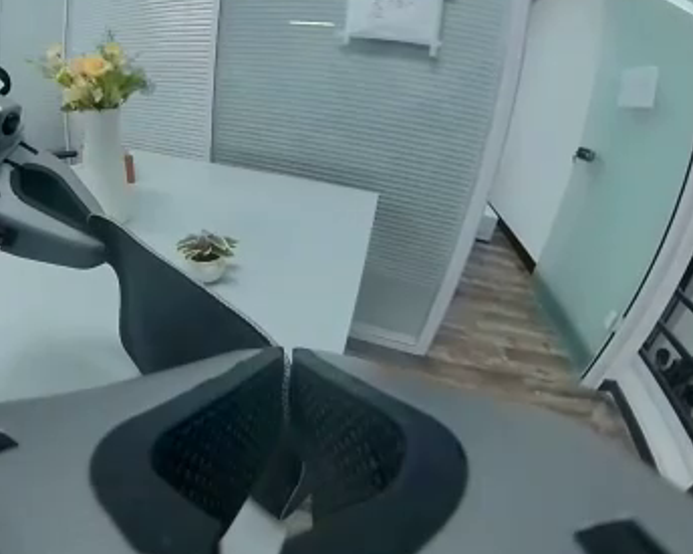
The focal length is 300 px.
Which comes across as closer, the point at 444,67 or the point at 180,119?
the point at 444,67

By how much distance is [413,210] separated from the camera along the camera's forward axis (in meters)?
1.139

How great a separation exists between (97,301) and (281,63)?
0.999m

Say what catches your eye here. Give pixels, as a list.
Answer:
- mat [162, 297]

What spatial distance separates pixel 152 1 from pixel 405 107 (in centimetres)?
119.1

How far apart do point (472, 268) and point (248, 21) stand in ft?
6.900

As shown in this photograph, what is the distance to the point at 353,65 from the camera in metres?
0.886

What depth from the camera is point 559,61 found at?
1854mm

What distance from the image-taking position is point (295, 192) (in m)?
0.828

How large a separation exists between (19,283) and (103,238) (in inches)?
13.60

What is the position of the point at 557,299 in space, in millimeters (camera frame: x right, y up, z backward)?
(1317, -190, -1815)

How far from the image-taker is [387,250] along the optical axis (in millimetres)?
1247

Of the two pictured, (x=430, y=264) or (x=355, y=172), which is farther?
(x=430, y=264)

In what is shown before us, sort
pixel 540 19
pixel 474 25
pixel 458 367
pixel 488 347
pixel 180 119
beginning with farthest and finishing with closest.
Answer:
pixel 540 19 → pixel 488 347 → pixel 458 367 → pixel 180 119 → pixel 474 25

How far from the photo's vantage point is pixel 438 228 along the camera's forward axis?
1162 millimetres

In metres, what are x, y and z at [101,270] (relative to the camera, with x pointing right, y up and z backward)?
(-0.378, -0.010, -0.390)

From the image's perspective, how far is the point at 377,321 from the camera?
144.1cm

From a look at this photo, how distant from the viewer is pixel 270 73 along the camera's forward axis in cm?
92.8
